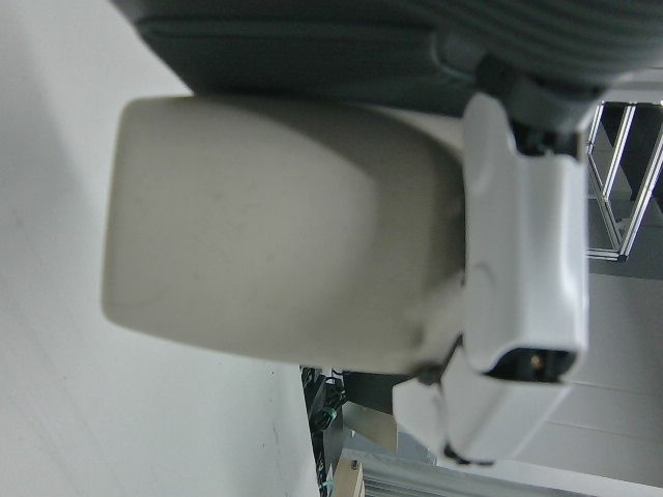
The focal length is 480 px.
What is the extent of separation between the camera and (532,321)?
0.074 meters

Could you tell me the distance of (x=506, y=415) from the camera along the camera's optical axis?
8.4 cm

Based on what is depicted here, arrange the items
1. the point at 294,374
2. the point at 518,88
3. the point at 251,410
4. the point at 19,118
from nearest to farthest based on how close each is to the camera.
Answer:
1. the point at 518,88
2. the point at 19,118
3. the point at 251,410
4. the point at 294,374

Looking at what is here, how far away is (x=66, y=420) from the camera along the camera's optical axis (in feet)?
1.057

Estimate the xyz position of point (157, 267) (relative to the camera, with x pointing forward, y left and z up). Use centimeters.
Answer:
(9.8, 3.6, -0.4)

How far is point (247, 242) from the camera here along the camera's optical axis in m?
0.095

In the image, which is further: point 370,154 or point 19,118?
point 19,118

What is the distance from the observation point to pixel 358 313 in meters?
0.098

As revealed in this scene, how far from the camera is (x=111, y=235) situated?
0.101m

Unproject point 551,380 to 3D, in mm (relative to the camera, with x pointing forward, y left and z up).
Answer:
(79, -36, -22)

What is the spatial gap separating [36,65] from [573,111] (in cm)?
30.3

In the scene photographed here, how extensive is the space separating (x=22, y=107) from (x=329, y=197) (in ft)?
0.839

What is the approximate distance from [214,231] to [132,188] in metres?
0.022

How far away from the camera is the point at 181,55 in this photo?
91mm

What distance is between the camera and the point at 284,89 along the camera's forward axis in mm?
97

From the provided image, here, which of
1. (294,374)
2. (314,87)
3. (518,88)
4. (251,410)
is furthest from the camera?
(294,374)

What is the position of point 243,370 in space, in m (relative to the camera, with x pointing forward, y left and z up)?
(0.602, 0.112, -0.156)

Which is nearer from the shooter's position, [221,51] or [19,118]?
[221,51]

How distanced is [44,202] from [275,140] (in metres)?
0.251

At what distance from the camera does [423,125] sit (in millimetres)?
101

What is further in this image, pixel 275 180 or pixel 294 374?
pixel 294 374

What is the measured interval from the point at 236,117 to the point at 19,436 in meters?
0.288

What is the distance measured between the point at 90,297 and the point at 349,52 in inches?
12.32
